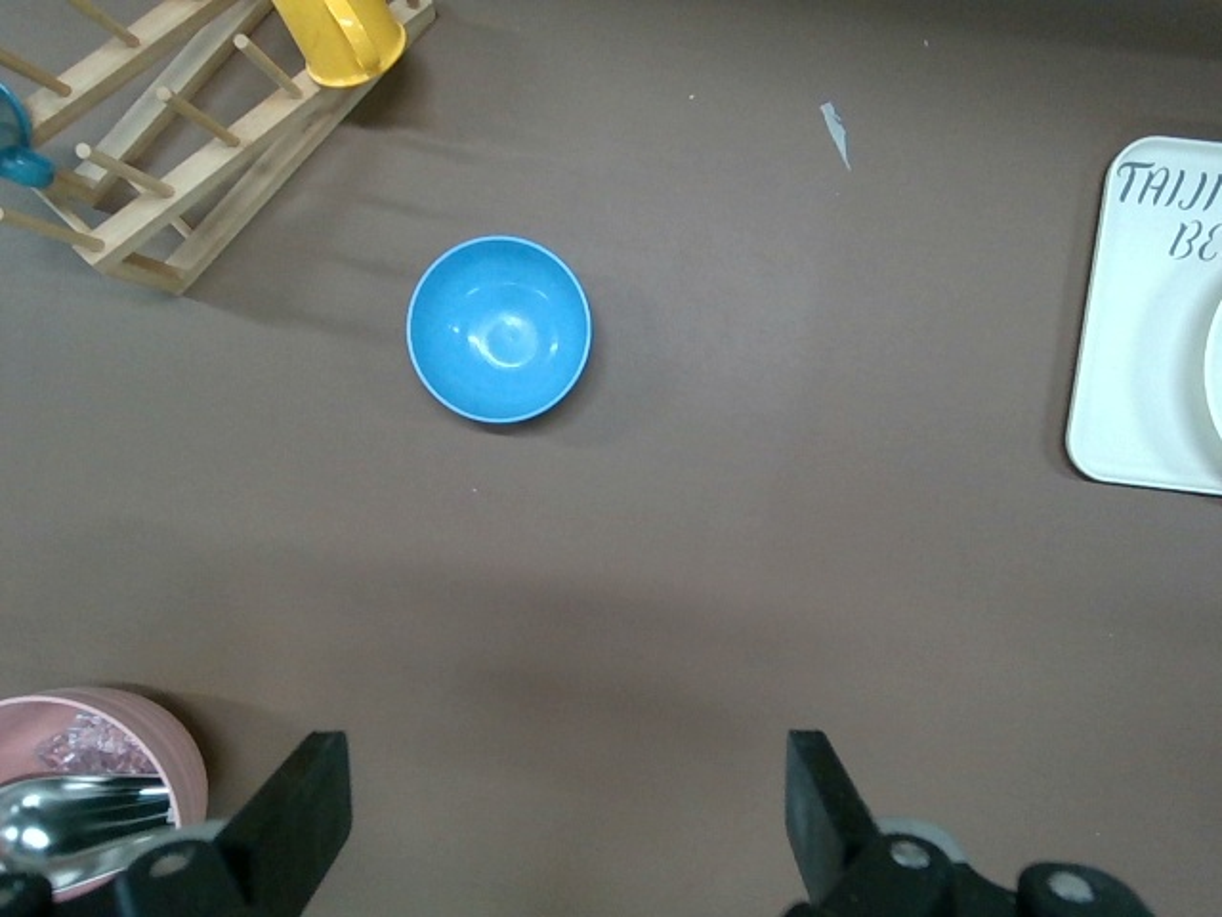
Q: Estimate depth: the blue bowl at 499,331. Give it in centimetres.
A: about 57.1cm
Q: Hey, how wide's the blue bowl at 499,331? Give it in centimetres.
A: about 13.6cm
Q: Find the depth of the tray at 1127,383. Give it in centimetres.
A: about 57.5cm
